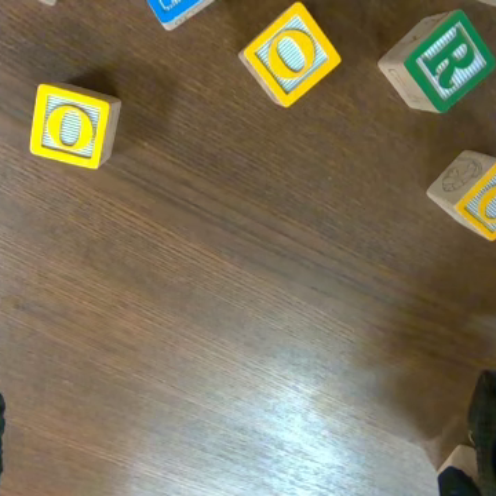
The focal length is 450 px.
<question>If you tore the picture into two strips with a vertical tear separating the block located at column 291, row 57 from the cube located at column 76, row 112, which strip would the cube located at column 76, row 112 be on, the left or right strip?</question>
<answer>left</answer>
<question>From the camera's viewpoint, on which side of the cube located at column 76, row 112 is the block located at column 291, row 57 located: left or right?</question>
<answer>right</answer>
